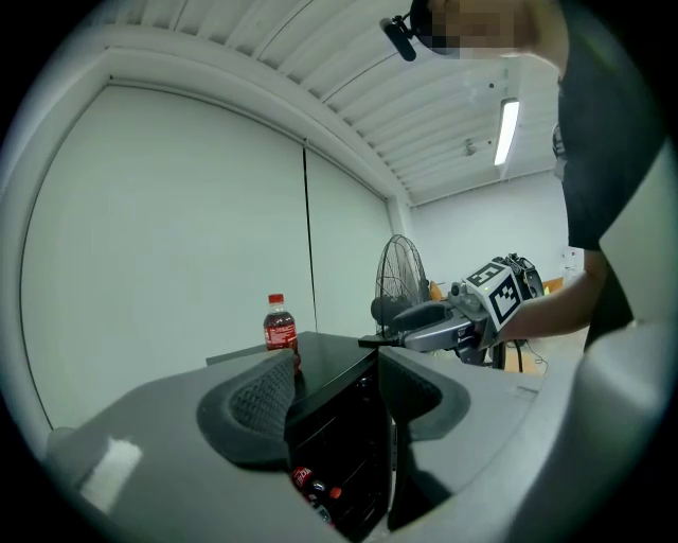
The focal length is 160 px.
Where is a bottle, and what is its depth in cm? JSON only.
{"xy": [279, 327], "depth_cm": 26.4}
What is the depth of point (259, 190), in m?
0.902
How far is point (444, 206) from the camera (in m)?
2.937
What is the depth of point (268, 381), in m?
0.071
